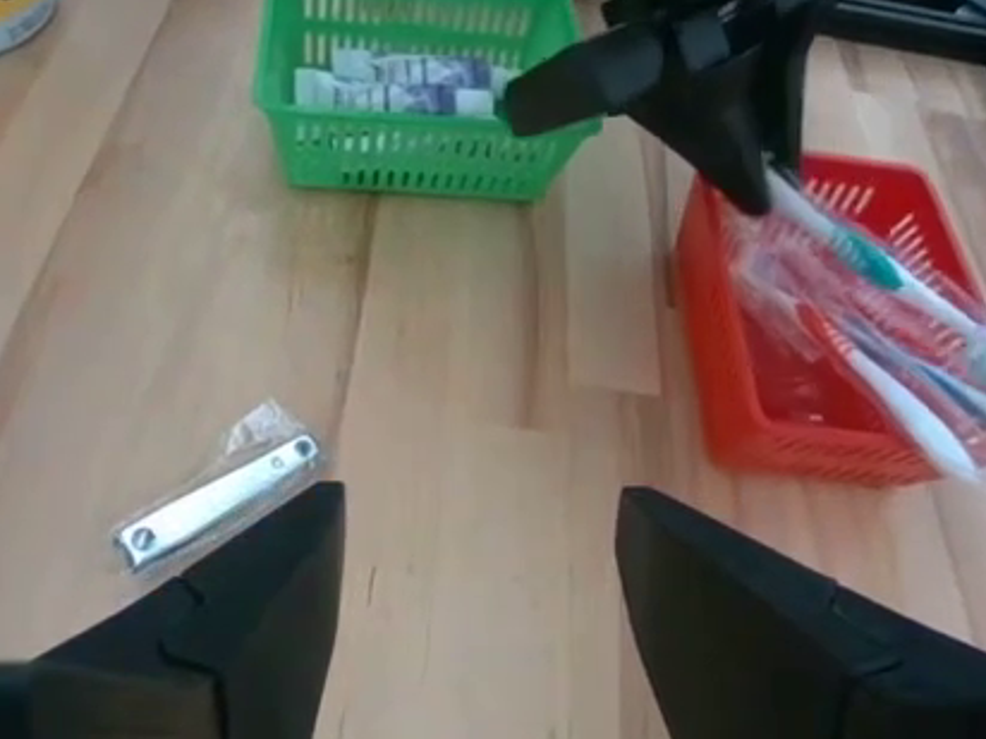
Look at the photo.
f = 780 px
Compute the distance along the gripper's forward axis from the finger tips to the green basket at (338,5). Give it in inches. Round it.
Around 13 inches.
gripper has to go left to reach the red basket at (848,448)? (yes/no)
No.
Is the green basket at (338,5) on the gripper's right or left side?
Left.
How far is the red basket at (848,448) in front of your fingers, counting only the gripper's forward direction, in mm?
Around 156 millimeters.
